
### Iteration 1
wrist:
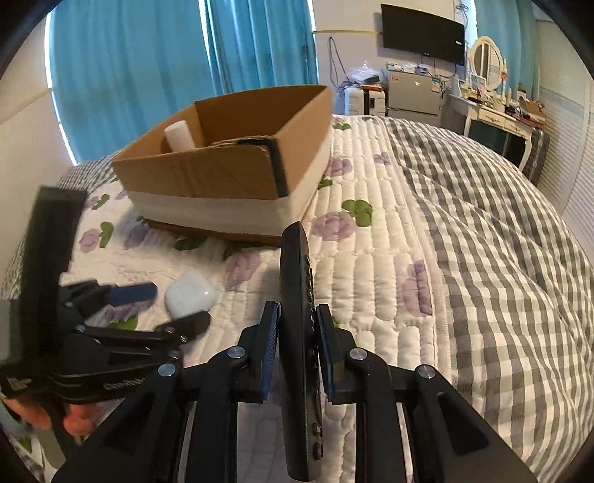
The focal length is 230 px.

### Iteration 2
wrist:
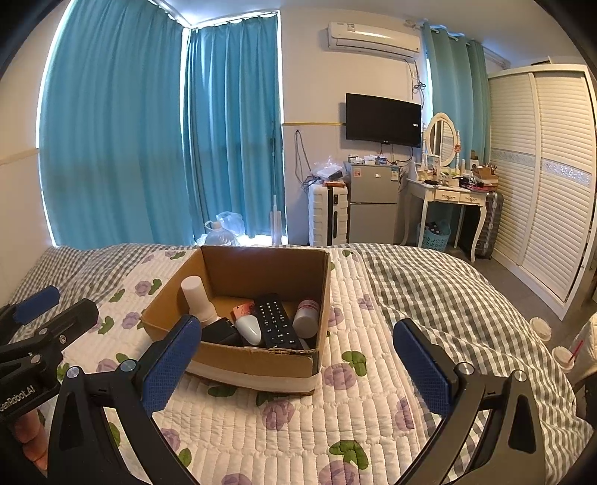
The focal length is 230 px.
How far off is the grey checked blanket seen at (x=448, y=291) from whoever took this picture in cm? The depth is 37.3 centimeters.
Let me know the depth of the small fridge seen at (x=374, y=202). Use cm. Its depth is about 175.3 centimeters.
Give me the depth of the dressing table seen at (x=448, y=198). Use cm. Close to 160.5 centimeters.
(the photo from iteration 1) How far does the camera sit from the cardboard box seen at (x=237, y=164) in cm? Maybe 15.2 centimeters.
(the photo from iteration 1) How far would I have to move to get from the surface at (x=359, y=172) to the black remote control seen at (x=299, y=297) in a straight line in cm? 22.0 centimeters
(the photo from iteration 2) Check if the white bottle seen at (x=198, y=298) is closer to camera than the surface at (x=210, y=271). Yep
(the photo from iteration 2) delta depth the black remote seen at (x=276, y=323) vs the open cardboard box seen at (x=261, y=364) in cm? Just about 9.7 centimeters.
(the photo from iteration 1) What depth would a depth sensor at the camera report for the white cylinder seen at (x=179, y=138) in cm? Its depth is about 24.8 centimeters.
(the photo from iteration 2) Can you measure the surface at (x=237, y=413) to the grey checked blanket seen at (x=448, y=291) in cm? Just about 41.5 centimeters.
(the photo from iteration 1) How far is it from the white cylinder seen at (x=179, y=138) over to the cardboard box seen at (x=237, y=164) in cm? I'd say 17.1 centimeters.
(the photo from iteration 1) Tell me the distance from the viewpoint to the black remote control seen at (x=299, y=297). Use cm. Close to 11.6 centimeters.
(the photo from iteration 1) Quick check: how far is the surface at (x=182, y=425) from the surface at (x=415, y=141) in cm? Close to 44.2 centimeters.
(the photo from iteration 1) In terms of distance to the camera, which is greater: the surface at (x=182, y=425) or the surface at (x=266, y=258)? Looks like the surface at (x=266, y=258).
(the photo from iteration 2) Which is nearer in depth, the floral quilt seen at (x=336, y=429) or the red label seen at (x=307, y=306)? The floral quilt is closest.
